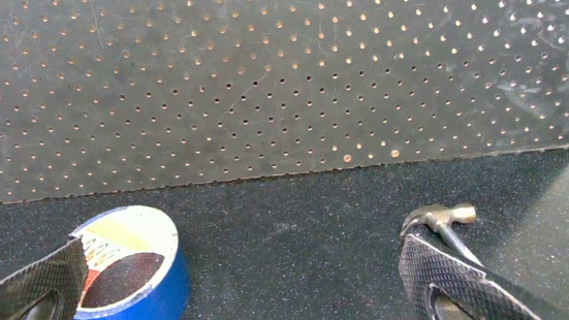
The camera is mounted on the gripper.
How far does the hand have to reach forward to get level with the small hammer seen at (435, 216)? 14.1 cm.
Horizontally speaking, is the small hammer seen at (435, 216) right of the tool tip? Yes
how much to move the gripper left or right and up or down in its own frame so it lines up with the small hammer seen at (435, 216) The alignment correction needed for the small hammer seen at (435, 216) in the gripper's frame is 15.3 cm to the right and 11.3 cm down.
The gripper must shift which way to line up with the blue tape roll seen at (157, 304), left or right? From what I can see, left.
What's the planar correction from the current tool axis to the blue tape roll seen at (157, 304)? It's 5.5 cm to the left and 11.4 cm down in the gripper's frame.
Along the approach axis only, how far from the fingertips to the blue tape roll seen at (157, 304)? 5.9 cm in the pointing direction.
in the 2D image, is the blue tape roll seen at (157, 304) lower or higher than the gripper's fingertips In the 2D image, the blue tape roll seen at (157, 304) appears lower than the gripper's fingertips.
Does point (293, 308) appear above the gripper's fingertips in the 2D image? No.
